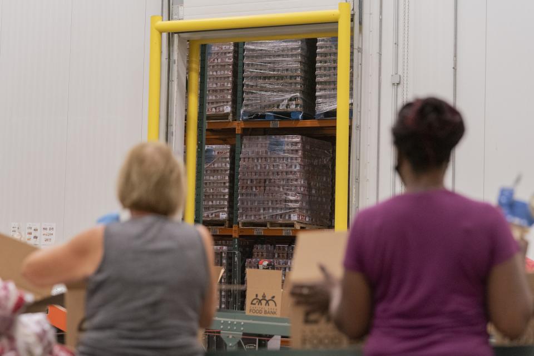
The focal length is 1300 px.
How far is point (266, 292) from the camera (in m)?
9.339
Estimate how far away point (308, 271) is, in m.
4.014
